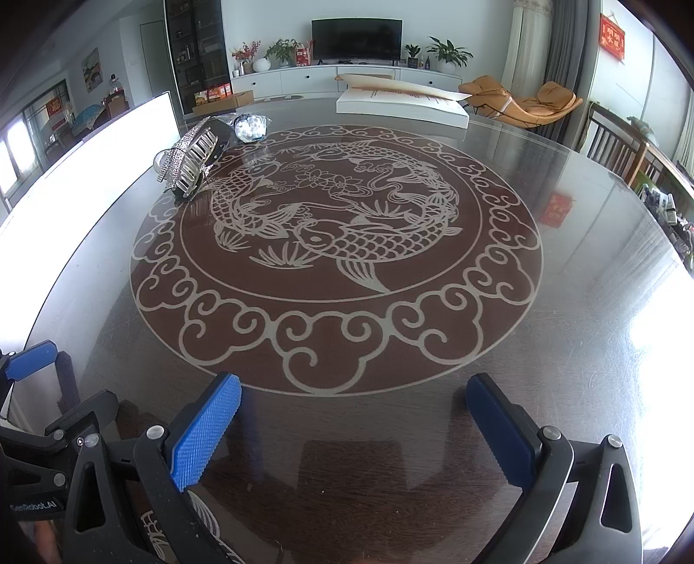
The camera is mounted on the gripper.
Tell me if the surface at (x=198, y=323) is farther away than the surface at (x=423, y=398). Yes.
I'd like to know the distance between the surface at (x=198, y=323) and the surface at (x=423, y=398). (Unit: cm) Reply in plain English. Around 12.5 centimetres.
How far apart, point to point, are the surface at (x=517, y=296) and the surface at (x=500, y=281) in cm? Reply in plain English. Looks like 1.5 centimetres.
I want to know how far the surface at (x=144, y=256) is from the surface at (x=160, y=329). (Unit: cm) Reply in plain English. 8.5 centimetres
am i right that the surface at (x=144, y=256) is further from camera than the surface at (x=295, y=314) Yes.
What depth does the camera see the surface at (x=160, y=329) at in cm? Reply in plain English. It's 13.1 centimetres away.
